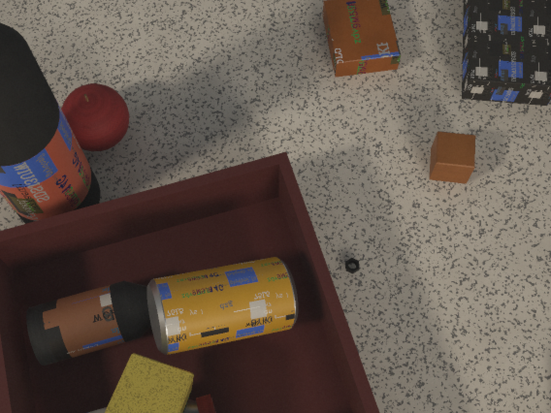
**How far apart are the block @ (452, 157) and the bottle @ (87, 321) in real space, point to point?
A) 18.4 cm
B) 38.2 cm
C) 26.5 cm**
B)

**distance from camera to the bottle @ (87, 321)?
A) 16.6 cm
B) 63.6 cm
C) 32.5 cm**
B)

**Depth of the can @ (221, 304) from the viewer?
A) 89.8 cm
B) 40.8 cm
C) 60.5 cm
D) 133.3 cm**
C)

**I want to know how far the block @ (452, 157) is from the camera.
A) 72.5 cm
B) 35.7 cm**
A)

**Find the distance between the box @ (509, 36) and the camera.
A) 365.4 cm
B) 169.4 cm
C) 78.5 cm**
C)

